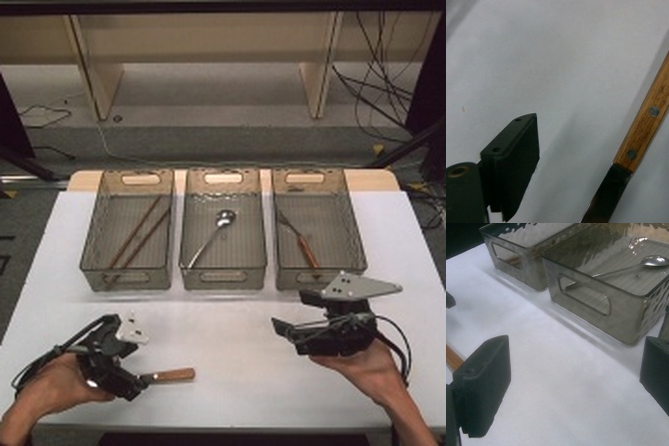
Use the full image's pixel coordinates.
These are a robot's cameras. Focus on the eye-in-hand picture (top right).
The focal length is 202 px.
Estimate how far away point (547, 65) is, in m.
0.134
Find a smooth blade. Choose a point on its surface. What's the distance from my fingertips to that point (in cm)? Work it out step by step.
Where the fingertips would meet: pixel (606, 125), depth ≈ 11.4 cm
Smooth blade: pixel (603, 197), depth ≈ 11.3 cm
Ahead = object depth − fingertip depth = 11.3 − 11.4 = -0.1 cm
Right of the fingertips ≈ -0.1 cm
Down from the fingertips ≈ 4.1 cm
Straight-line distance = √(ahead² + right² + down²) = √((-0.1)² + (-0.1)² + 4.1²) = 4.1 cm
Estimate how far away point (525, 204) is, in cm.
12.2
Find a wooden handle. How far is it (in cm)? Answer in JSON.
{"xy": [662, 95], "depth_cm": 11.7}
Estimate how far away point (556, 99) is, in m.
0.130
